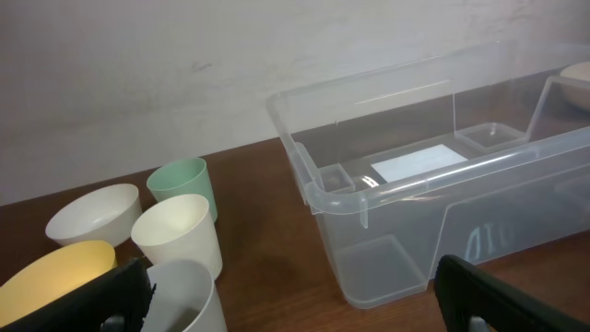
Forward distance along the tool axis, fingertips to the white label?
33.8 centimetres
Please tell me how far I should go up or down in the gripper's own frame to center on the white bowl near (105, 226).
down by 16.4 centimetres
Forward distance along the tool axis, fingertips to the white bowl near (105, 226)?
23.6 centimetres
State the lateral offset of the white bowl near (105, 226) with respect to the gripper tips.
left by 24.4 centimetres
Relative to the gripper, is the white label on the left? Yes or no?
no
